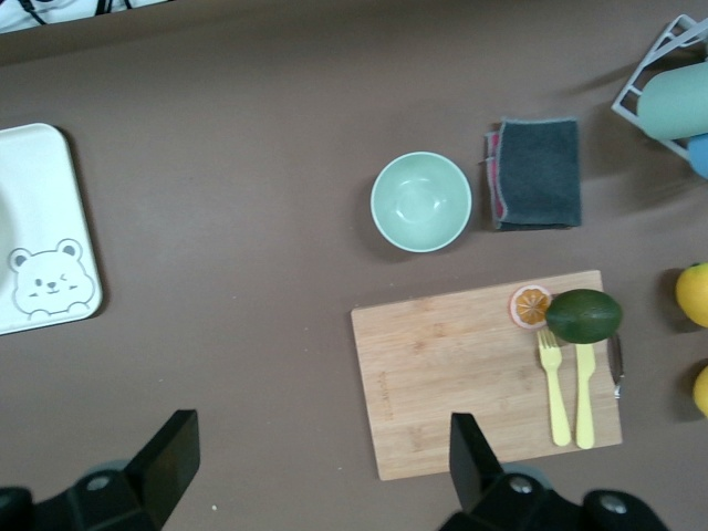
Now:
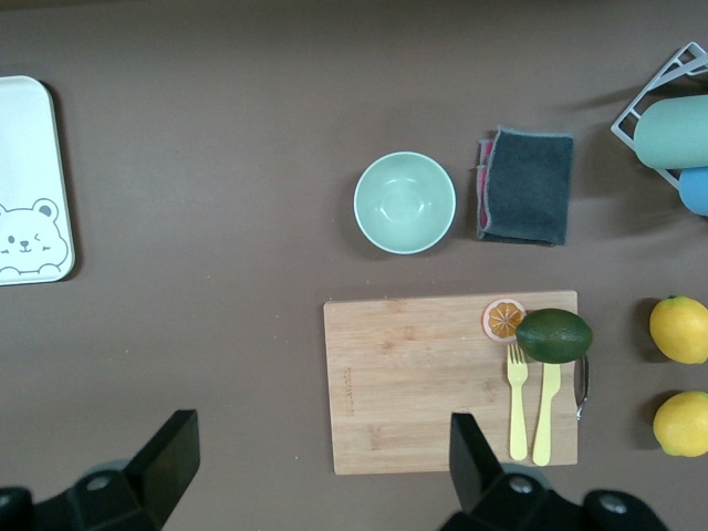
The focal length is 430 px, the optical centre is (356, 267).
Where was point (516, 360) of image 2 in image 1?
[547, 345]
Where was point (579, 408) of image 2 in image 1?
[616, 387]
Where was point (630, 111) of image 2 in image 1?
[629, 88]
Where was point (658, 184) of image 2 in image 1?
[666, 156]
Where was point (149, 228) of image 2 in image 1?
[172, 256]
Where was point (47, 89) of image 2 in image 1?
[61, 133]
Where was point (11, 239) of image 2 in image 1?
[38, 282]
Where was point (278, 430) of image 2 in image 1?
[318, 443]
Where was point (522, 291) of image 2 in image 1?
[545, 276]
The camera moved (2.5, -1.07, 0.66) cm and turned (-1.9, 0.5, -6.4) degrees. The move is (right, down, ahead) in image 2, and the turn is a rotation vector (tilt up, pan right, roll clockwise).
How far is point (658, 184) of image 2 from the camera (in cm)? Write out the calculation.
In image 1: (666, 156)
Lens distortion: small
Without the rotation = (666, 156) rotated by (1.9, -0.5, 6.4) degrees = (674, 177)
Shift in x = 674 - 658 = 16 px
Pixels from centre = 674 - 356 = 318 px
Depth = (focal length · move right - pixels from centre · move ahead) / shift = (430 · 2.5 - 318 · 0.66) / 16 = (1075 - 209.88) / 16 = 865.12 / 16 = 54.1 cm
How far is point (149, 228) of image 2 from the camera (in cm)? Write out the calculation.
In image 1: (172, 256)
Lens distortion: small
Without the rotation = (172, 256) rotated by (1.9, -0.5, 6.4) degrees = (170, 221)
Shift in x = 170 - 149 = 21 px
Pixels from centre = 170 - 356 = -186 px
Depth = (focal length · move right - pixels from centre · move ahead) / shift = (430 · 2.5 - (-186) · 0.66) / 21 = (1075 - (-122.76)) / 21 = 1197.76 / 21 = 57.0 cm
